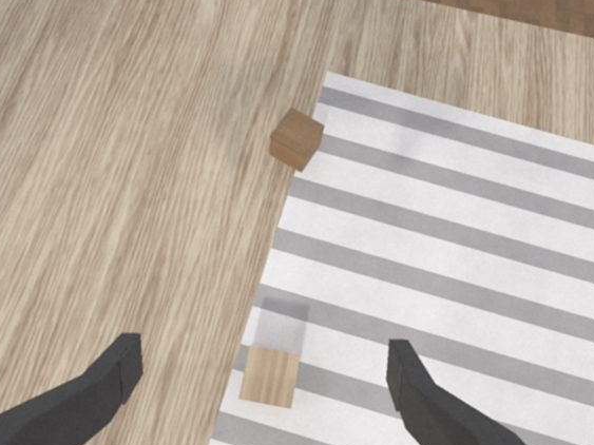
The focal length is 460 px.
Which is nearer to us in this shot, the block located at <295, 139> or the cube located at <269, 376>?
the cube
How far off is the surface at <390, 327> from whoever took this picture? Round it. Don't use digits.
twenty-eight centimetres
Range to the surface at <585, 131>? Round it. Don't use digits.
thirty-four centimetres
